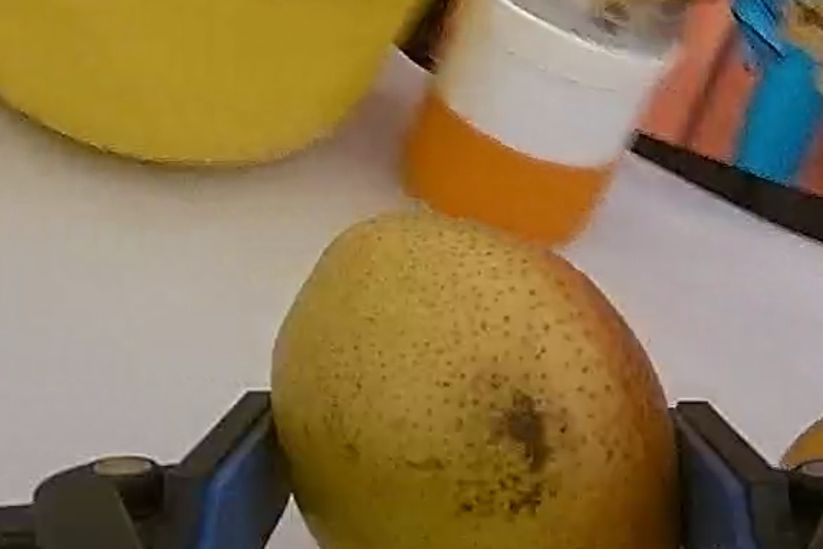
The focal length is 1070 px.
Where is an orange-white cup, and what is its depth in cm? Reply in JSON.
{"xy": [542, 84], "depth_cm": 36.1}
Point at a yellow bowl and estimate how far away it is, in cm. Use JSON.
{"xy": [144, 52], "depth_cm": 30.6}
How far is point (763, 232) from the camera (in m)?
0.498
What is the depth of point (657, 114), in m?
0.778
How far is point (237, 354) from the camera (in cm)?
29.2
